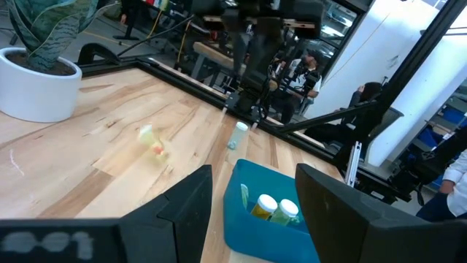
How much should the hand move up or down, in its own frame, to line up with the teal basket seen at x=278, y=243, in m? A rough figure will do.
0.18 metres down
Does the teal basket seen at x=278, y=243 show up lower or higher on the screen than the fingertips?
lower
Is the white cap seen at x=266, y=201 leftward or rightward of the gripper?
right
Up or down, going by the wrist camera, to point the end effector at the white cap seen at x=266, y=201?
down
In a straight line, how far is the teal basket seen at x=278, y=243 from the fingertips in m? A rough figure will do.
0.24 metres
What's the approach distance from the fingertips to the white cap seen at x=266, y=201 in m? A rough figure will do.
0.17 metres
